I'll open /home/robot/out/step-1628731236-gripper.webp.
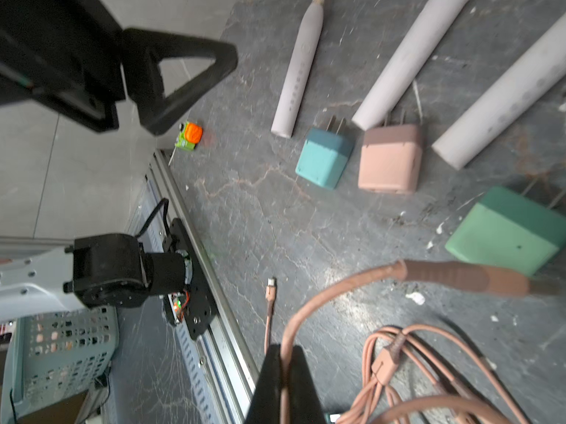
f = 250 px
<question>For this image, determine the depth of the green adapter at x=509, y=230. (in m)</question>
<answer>Approximately 0.131 meters</answer>
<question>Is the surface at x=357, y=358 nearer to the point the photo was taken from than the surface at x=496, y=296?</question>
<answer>No</answer>
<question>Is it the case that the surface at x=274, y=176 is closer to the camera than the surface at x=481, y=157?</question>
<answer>No</answer>
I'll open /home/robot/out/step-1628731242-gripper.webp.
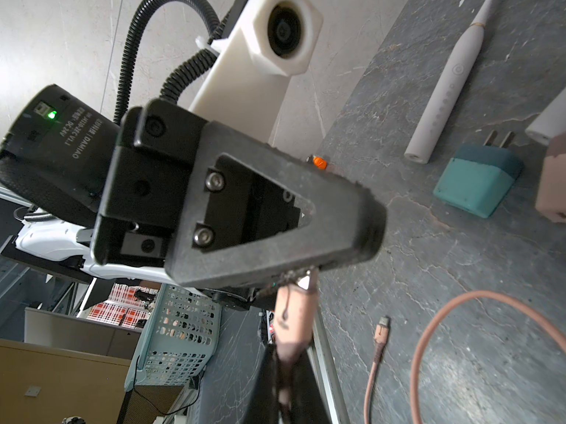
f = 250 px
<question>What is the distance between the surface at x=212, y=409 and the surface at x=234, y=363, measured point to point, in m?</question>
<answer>Approximately 0.117 meters</answer>
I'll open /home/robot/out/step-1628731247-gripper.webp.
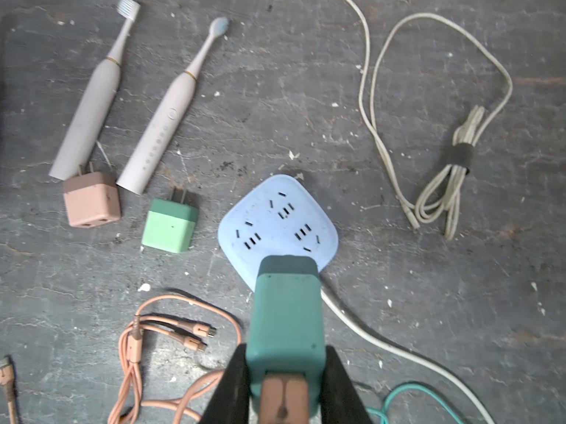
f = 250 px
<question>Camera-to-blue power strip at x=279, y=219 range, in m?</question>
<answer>Approximately 0.235 meters</answer>
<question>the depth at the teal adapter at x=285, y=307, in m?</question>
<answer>Approximately 0.093 meters</answer>
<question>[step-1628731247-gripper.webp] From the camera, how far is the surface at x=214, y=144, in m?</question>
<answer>Approximately 0.280 meters</answer>
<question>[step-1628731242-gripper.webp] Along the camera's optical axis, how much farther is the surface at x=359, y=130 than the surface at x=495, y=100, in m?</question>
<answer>Approximately 0.188 meters</answer>
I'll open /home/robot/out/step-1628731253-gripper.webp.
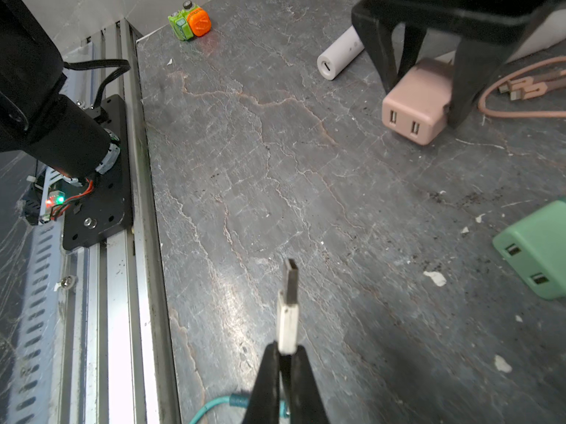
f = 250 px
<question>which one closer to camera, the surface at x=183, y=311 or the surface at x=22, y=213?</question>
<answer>The surface at x=183, y=311</answer>
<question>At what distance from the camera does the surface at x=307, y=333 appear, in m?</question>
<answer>Approximately 0.164 meters</answer>
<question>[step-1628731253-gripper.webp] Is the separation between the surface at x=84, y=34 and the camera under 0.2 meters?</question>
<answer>No</answer>
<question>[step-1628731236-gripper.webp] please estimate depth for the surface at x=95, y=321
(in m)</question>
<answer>Approximately 0.580 meters</answer>
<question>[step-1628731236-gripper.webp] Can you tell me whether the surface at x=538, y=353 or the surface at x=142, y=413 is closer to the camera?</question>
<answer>The surface at x=538, y=353</answer>
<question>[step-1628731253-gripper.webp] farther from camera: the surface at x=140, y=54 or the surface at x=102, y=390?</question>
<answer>The surface at x=140, y=54</answer>
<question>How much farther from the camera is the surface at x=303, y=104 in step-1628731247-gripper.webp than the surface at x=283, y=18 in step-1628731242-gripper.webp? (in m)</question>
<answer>0.164 meters</answer>
